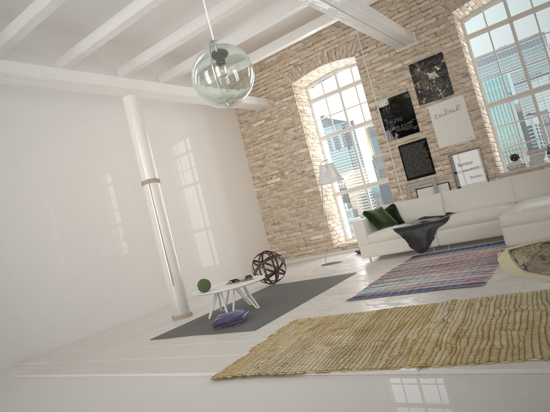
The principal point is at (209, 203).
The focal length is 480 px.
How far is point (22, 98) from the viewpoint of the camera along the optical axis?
22.9 feet

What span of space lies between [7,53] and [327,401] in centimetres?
656

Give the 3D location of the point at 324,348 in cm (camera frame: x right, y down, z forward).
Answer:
(80, 101, 334)

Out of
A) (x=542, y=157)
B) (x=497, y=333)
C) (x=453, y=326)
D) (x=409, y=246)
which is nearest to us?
(x=497, y=333)

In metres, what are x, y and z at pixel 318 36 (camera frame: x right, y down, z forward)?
(2.24, -3.41, 9.76)

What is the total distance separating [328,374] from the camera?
286 cm

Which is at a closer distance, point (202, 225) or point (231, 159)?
point (202, 225)

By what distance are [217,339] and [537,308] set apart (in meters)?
2.57

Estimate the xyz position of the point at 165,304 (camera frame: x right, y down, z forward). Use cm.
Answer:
(-74, 172, 815)

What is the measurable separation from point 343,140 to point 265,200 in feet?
7.11

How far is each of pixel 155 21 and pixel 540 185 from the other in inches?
251

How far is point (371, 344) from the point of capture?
3.17 metres

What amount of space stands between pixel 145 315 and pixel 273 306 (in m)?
2.77

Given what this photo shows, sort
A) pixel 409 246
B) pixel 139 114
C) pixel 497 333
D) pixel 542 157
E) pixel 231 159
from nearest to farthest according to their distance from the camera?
pixel 497 333
pixel 139 114
pixel 409 246
pixel 542 157
pixel 231 159

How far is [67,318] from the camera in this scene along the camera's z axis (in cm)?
670

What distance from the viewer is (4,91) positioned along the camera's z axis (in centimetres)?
678

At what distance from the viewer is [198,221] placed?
9.30m

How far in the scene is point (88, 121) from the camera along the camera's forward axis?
7.81 m

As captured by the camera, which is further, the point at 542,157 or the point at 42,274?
the point at 542,157

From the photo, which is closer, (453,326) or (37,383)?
(453,326)

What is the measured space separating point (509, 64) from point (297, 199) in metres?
4.55

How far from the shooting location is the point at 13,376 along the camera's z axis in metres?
5.30

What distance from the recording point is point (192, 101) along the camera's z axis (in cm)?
891
